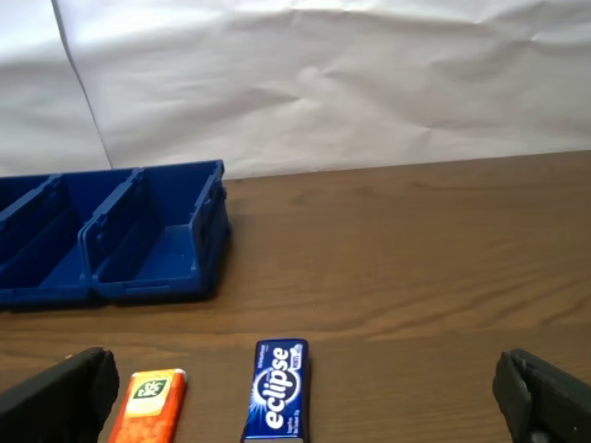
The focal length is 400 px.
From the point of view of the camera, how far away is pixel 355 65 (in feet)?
1.754

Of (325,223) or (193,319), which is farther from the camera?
(325,223)

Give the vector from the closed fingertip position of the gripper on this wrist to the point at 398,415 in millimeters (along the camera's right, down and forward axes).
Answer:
(64, 97, 163)

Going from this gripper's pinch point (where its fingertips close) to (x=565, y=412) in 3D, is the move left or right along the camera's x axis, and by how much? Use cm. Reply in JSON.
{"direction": "right", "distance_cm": 4.6}

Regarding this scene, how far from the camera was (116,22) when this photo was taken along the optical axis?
51.0cm

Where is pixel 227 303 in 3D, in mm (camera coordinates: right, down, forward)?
(-63, 76, 378)

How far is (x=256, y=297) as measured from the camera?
381 mm

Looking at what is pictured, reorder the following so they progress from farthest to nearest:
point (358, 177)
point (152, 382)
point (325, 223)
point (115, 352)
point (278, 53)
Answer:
point (358, 177), point (278, 53), point (325, 223), point (115, 352), point (152, 382)

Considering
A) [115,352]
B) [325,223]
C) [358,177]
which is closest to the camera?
[115,352]

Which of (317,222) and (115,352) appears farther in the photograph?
(317,222)

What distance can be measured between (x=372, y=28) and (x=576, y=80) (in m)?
0.302

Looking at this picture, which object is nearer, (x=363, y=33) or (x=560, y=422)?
(x=560, y=422)

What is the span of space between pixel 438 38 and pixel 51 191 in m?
0.505

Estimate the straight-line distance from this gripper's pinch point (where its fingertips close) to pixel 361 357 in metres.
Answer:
0.224

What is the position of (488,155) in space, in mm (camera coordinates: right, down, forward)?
(295, -101, 605)

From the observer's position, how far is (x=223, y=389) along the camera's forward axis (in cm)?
29.4

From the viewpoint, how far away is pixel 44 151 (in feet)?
1.963

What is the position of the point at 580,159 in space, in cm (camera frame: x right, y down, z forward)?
(42.5, -9.3, 58.0)

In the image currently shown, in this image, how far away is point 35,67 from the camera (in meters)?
0.537

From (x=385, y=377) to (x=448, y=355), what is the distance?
5.3 centimetres

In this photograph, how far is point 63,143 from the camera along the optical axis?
591mm

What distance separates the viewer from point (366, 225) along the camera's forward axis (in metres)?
0.473

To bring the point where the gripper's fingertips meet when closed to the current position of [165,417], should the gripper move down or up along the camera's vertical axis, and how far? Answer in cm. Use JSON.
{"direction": "down", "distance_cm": 9.5}

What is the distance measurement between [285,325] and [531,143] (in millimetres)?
490

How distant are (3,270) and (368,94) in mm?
465

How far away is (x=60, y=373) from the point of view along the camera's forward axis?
7.8 cm

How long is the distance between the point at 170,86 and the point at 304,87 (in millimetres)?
180
